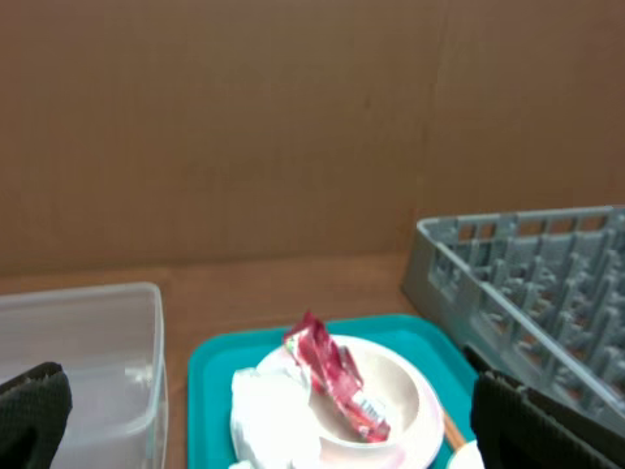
Which lies at a greater distance from the gripper's fingertips, the white tissue or the white bowl at (396, 383)?
white bowl

Which way across the photo must the white bowl at (396, 383) be dragged so that it reaches the teal tray at (232, 352)? Answer right or left.
left

Would the gripper's fingertips pass the teal tray at (232, 352) on a forward move of 20 cm? (yes/no)
no

